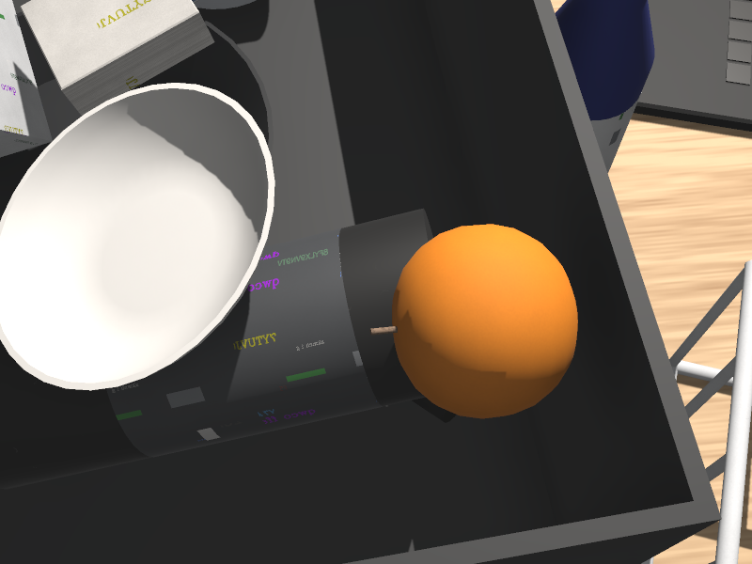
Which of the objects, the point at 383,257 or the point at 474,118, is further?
the point at 474,118

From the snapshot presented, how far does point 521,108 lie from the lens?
42.5 cm

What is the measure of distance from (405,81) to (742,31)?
0.786 ft

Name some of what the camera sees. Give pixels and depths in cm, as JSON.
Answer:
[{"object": "bowl", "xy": [133, 236], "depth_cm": 41.8}]

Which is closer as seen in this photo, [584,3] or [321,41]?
[584,3]

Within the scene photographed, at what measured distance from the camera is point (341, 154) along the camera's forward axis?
1.973 ft

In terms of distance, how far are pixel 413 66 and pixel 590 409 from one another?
1.075ft

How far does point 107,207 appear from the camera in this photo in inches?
16.96

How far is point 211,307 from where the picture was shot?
1.252 ft

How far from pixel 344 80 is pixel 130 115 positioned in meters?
0.233

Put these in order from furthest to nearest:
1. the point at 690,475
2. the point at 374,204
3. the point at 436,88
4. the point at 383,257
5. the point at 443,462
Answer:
the point at 436,88, the point at 374,204, the point at 443,462, the point at 383,257, the point at 690,475

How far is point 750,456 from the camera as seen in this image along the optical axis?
513 mm

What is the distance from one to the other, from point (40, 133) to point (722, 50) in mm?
461

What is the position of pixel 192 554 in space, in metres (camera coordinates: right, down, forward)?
(-0.101, 0.150, 0.492)

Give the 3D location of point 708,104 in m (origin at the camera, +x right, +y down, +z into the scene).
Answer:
(0.225, -0.120, 0.603)

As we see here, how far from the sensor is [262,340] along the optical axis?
0.392 meters

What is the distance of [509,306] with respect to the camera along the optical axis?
31.1 centimetres

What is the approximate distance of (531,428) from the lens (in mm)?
518
